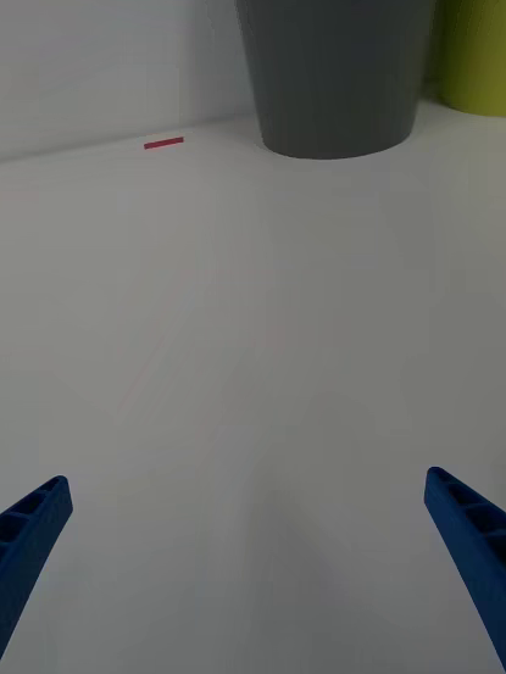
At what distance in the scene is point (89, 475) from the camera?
0.204m

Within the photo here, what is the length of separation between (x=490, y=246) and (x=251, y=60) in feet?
0.944

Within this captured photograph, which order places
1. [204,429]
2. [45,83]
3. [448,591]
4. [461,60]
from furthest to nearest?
[45,83] > [461,60] > [204,429] > [448,591]

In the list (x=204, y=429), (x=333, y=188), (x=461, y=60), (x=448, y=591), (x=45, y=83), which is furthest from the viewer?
(x=45, y=83)

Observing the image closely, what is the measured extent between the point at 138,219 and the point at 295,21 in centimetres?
20.4

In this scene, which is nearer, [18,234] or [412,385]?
[412,385]

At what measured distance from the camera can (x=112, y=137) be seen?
22.99 inches

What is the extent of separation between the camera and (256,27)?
1.355 feet

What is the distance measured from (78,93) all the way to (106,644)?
1.857 feet

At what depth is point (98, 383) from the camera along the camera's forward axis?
25.4cm

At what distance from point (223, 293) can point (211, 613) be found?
19.6 cm

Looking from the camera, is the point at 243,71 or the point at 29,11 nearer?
the point at 29,11

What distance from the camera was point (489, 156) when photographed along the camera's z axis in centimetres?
41.5

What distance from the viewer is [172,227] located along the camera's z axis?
1.277 feet

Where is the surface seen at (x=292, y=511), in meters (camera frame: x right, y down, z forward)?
(0.015, 0.065, 0.178)

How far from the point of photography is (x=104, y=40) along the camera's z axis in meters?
0.518

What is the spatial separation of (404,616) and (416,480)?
0.051 m

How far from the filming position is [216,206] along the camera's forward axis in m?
0.410

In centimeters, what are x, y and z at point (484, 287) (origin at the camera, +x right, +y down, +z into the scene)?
(13.4, -2.9, 27.8)

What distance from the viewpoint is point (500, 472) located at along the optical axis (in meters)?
0.179

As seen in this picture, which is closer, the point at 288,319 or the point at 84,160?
the point at 288,319

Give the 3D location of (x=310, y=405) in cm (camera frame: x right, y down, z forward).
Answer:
(2.6, 3.2, 22.1)

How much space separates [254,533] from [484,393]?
12.1 cm
